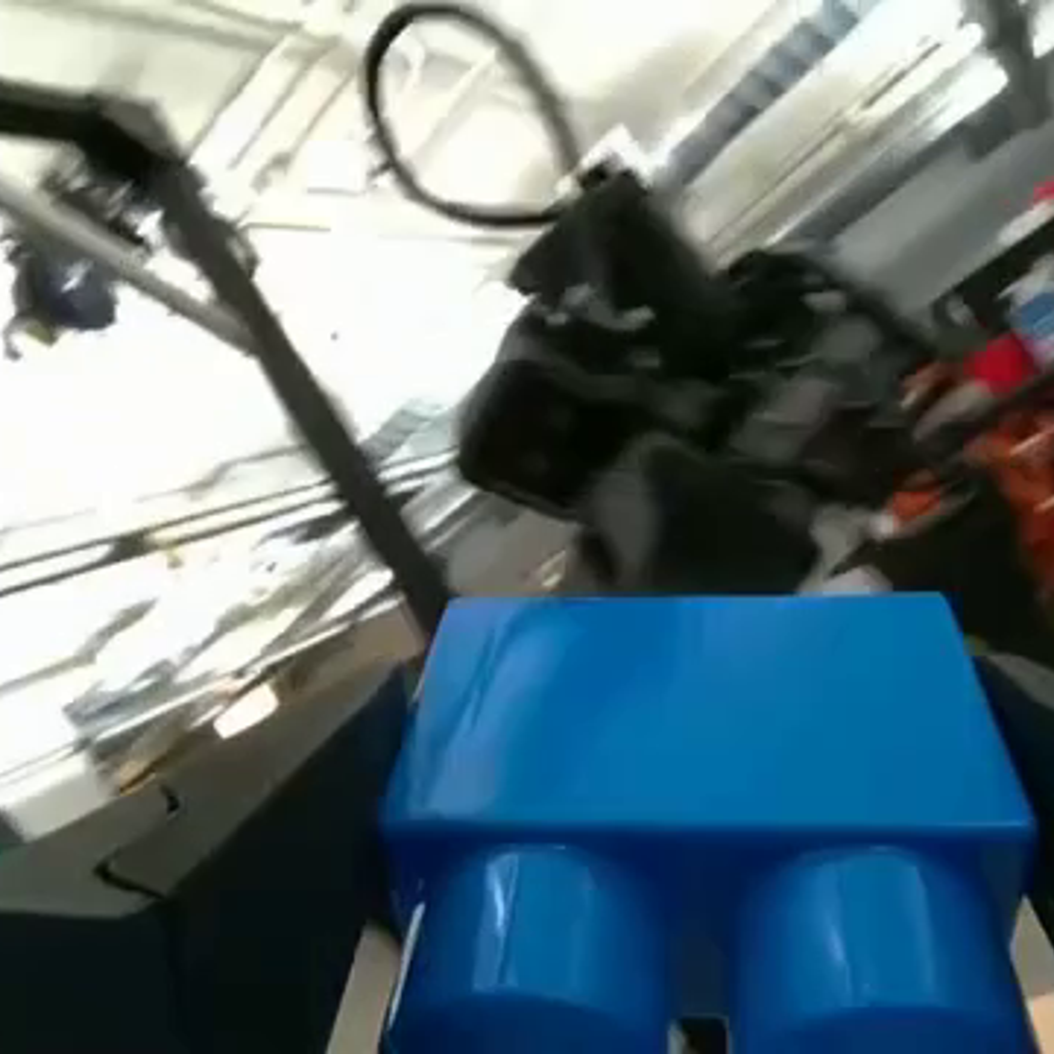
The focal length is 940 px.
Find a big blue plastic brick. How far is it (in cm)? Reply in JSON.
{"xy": [709, 818], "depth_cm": 8.8}
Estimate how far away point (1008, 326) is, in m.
2.093
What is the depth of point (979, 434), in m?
2.169
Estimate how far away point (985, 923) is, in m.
0.084
